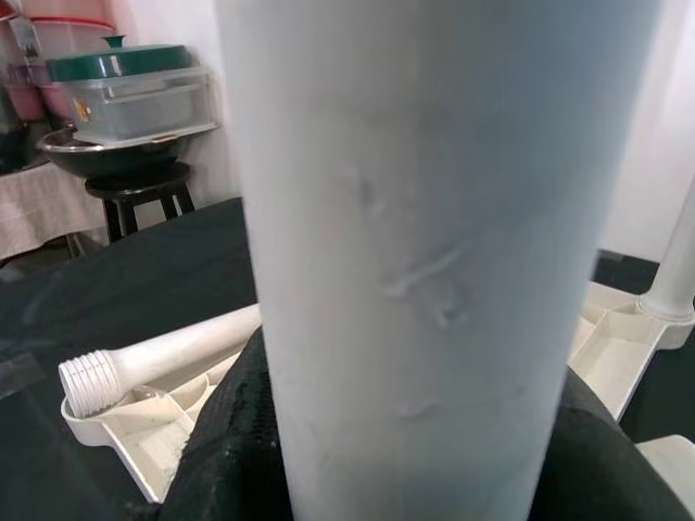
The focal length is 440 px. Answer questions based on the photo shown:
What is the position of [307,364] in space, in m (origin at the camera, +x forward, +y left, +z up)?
(0.060, 0.007, -0.015)

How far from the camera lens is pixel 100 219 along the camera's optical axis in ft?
3.950

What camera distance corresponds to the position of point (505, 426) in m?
0.062

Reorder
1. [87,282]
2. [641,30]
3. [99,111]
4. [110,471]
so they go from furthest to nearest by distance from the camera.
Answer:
[99,111] → [87,282] → [110,471] → [641,30]

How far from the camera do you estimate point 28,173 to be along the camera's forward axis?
108.5 cm

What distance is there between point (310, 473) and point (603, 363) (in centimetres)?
46.3

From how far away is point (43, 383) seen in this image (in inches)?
17.07

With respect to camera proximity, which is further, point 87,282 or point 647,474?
point 87,282

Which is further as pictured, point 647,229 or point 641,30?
point 647,229

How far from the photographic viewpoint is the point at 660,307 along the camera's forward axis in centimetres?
46.9

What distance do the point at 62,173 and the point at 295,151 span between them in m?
1.334

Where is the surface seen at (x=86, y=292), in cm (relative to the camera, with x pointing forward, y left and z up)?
(59.9, 37.1, -4.9)

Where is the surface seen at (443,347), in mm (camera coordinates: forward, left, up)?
(55, -11, -11)

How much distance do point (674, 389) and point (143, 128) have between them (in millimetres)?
1057

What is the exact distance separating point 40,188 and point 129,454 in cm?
105.4

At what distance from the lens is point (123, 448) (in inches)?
13.03

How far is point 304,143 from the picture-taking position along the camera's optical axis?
0.048 meters

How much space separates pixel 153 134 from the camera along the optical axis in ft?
3.321

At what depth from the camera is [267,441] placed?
63 millimetres

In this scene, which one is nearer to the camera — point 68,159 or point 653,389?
point 653,389

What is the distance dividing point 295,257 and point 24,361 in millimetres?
549

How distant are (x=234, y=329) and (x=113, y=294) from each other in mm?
276

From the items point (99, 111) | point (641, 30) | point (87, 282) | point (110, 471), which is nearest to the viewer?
point (641, 30)
